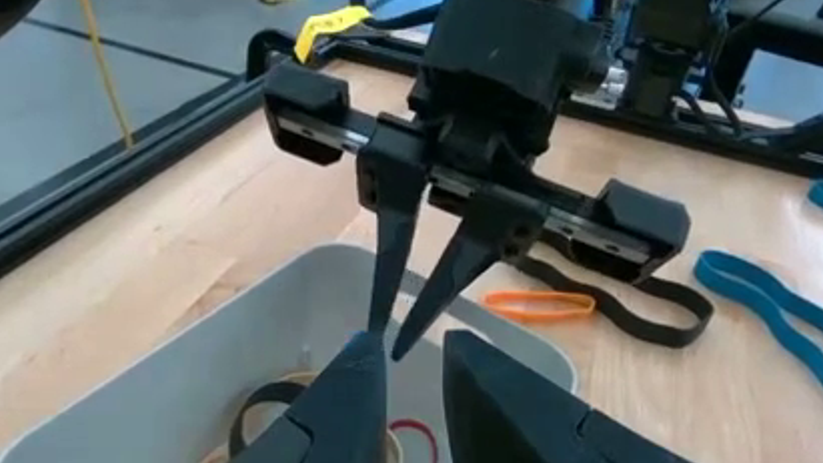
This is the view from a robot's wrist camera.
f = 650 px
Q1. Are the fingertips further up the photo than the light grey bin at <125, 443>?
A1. Yes.

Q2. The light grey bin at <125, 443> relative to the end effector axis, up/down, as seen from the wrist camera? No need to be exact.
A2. 11 centimetres down.

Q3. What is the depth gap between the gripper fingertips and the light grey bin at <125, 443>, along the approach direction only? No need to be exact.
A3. 11 centimetres.

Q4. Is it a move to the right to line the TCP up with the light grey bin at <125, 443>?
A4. No.

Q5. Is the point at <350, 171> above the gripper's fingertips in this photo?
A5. Yes.

